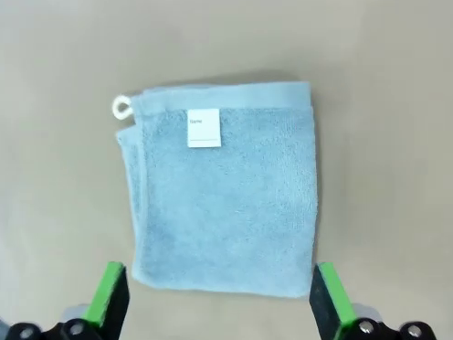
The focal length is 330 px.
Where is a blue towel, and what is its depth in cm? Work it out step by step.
Position in the image: (225, 215)
Endpoints: (214, 86), (221, 291)
Span in pixels = √((221 − 214)² + (291 − 86)²) = 205 px
Real span ≈ 19.5 cm
Distance = focal length × real span / span in pixels = 330 × 19.5 / 205 = 31.4 cm
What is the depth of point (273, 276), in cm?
29.4
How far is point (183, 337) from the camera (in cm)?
34.9
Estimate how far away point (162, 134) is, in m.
0.31
